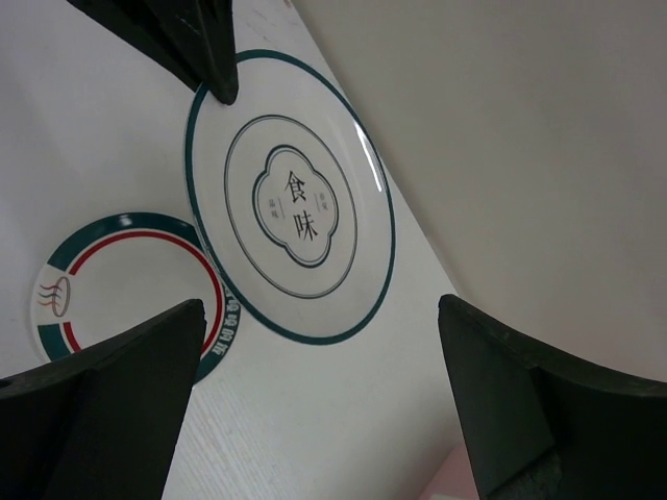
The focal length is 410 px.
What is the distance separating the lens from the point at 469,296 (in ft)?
2.04

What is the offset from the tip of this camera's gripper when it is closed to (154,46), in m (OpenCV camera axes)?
(-0.074, -0.110, 0.030)

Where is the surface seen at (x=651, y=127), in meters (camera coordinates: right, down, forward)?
(0.299, -0.118, 0.384)

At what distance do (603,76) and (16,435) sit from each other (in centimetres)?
49.6

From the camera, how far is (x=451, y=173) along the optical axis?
558 mm

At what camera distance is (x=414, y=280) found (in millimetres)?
580

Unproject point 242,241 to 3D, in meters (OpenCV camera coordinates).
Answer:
(-0.047, -0.006, 0.209)

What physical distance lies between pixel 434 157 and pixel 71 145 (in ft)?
1.41

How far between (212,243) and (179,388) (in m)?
0.09

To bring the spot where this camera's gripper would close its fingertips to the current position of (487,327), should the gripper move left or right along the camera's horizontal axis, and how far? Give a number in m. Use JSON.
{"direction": "right", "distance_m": 0.045}

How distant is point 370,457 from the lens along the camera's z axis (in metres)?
0.47

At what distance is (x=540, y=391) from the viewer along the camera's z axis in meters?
0.07

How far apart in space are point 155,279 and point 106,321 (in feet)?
0.19

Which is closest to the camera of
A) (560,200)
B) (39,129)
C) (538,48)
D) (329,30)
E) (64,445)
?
(64,445)

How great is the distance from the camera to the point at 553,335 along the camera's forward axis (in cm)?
54.8

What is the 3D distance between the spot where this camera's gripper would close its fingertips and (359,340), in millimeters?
367

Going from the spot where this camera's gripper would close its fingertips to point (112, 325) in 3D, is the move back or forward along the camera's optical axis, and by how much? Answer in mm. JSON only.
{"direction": "forward", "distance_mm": 218}

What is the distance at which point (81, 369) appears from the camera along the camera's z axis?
84 mm

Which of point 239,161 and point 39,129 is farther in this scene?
point 39,129

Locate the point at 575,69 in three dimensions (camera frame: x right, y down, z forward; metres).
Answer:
(0.241, -0.185, 0.409)

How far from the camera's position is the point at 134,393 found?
0.319 ft

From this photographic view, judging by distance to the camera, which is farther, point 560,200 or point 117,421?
point 560,200

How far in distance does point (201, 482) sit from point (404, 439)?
0.791ft

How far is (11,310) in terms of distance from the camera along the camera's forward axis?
33.7cm

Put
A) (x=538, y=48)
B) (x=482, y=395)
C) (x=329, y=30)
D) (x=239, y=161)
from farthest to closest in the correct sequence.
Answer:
(x=329, y=30) > (x=538, y=48) > (x=239, y=161) > (x=482, y=395)

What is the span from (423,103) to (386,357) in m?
0.34

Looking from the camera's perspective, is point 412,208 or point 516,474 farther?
point 412,208
